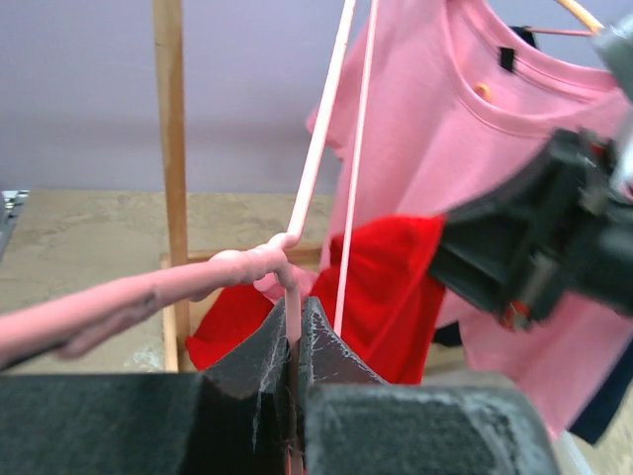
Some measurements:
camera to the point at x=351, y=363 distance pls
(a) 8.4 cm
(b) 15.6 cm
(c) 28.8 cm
(a)
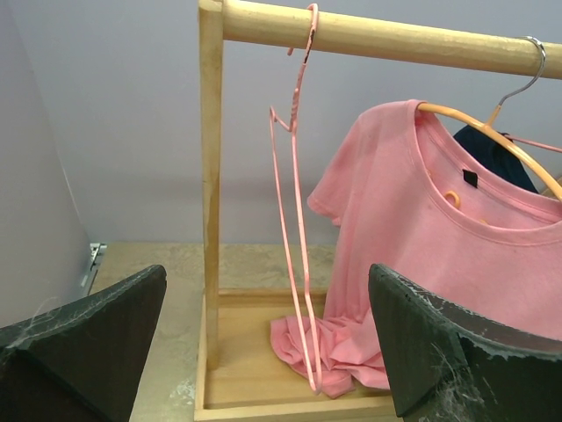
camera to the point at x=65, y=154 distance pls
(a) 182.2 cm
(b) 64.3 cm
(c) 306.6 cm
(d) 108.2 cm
(b)
